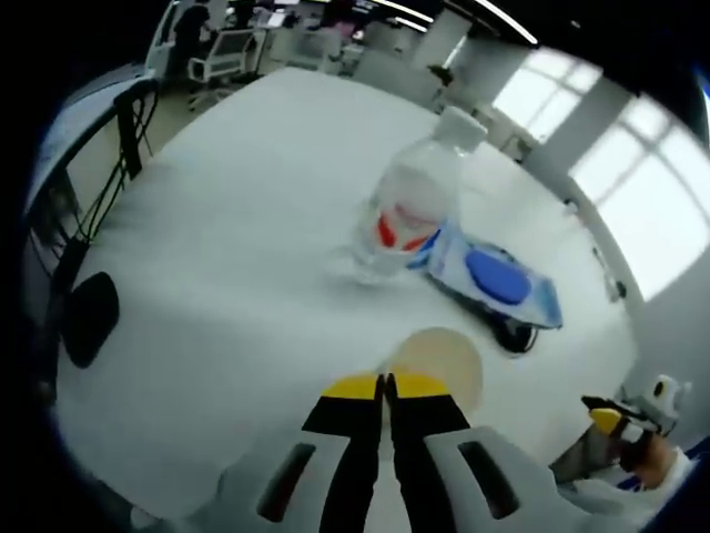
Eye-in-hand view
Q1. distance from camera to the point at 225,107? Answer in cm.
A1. 32.5 cm

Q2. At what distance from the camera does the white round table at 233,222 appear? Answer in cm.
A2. 21.4 cm

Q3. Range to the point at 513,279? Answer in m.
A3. 0.298 m

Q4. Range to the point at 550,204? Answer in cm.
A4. 91.0 cm

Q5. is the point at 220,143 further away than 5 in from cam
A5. Yep

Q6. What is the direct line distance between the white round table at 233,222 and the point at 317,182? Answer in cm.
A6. 12.9 cm

